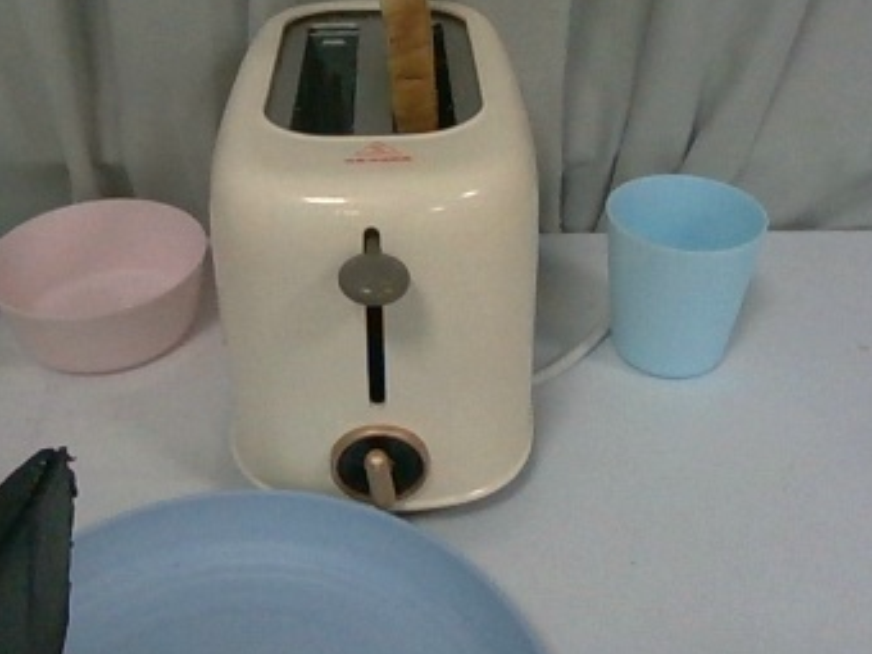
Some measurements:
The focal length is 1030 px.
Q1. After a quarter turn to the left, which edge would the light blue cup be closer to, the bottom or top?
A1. Top

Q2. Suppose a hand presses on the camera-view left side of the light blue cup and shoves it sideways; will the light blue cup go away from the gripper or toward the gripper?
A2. Away from the gripper

